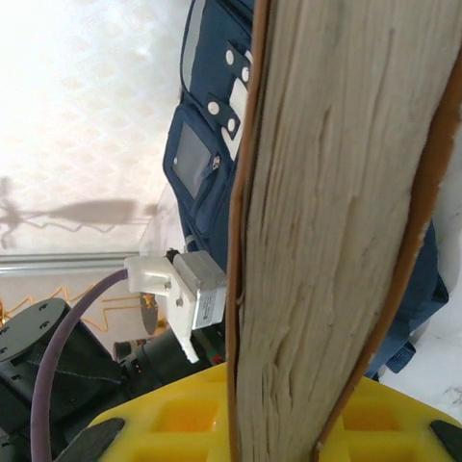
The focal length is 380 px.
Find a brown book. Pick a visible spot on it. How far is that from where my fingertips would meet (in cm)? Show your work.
Where the fingertips would meet: at (279, 380), depth ~ 9.3 cm
Brown book: at (361, 81), depth ~ 5.0 cm
Forward = object depth - fingertip depth = 5.0 - 9.3 = -4.3 cm
Right of the fingertips ~ 1.0 cm
Down from the fingertips ~ -5.6 cm
Distance = sqrt(forward**2 + right**2 + down**2) = sqrt((-4.3)**2 + 1.0**2 + (-5.6)**2) = 7.1 cm
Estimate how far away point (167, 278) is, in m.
0.255
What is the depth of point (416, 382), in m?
0.280
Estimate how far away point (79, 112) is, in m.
0.559
